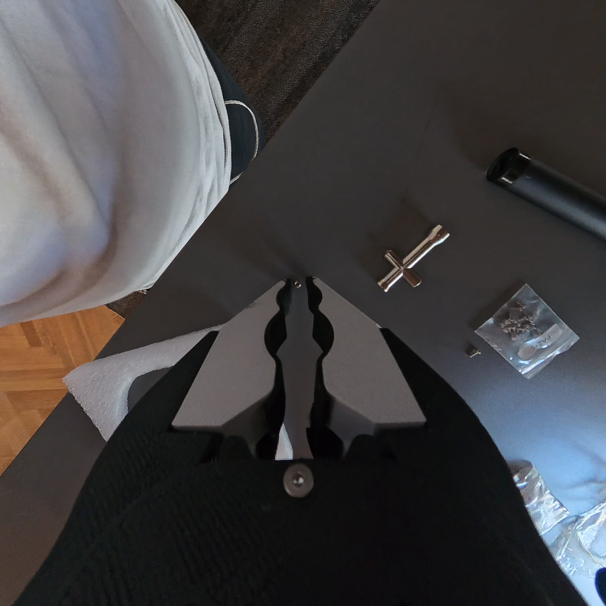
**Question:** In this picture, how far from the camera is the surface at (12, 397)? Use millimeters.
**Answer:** roughly 1457 mm

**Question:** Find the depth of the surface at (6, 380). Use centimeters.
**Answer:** roughly 141.9 cm

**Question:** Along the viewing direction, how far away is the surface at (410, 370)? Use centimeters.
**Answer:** roughly 7.9 cm

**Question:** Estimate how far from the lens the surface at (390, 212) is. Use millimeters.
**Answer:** roughly 143 mm

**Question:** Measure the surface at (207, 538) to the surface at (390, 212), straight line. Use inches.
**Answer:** roughly 5.9 in

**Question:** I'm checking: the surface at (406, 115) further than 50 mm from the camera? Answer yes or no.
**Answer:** yes

